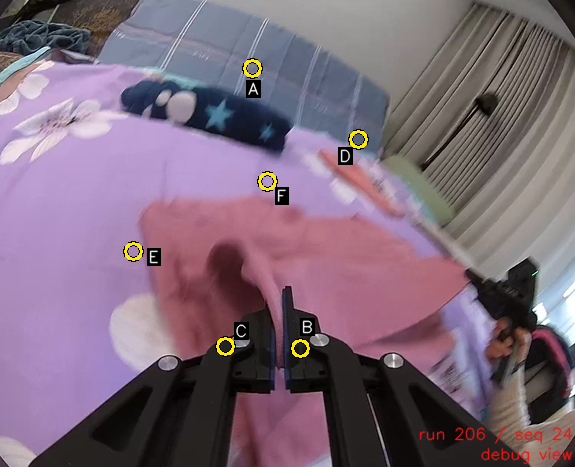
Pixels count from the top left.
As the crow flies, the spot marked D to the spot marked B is 1297 millimeters.
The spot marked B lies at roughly 75 millimeters from the camera.
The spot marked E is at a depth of 168 millimeters.
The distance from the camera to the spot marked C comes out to 70 millimeters.
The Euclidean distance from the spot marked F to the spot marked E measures 227 millimeters.
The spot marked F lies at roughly 350 millimeters from the camera.
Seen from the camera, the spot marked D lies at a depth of 1186 millimeters.
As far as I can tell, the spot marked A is 809 millimeters from the camera.
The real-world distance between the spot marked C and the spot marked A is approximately 1039 millimeters.
